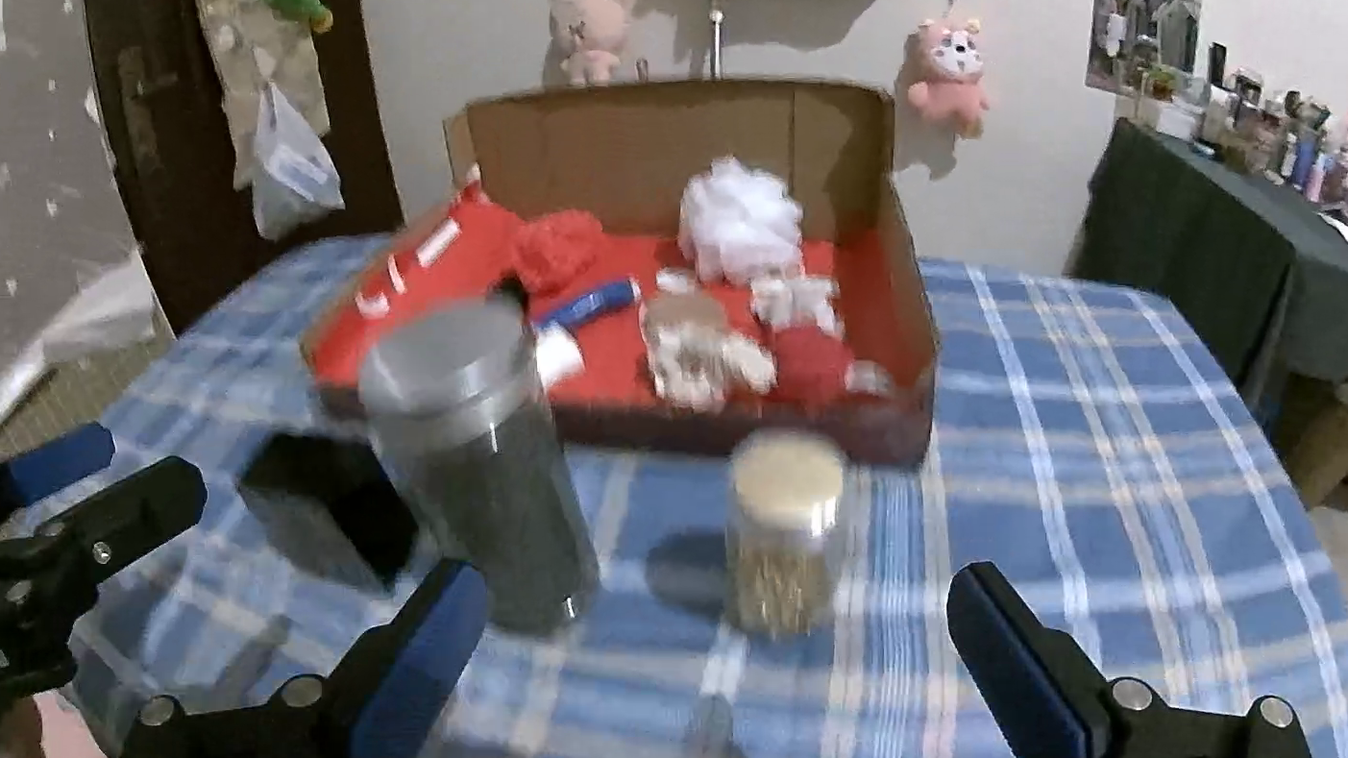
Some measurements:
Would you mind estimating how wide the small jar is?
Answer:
Just about 38 millimeters.
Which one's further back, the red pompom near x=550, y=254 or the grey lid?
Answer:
The red pompom, by depth.
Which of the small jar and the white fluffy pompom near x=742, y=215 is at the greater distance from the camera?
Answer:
Looks like the white fluffy pompom.
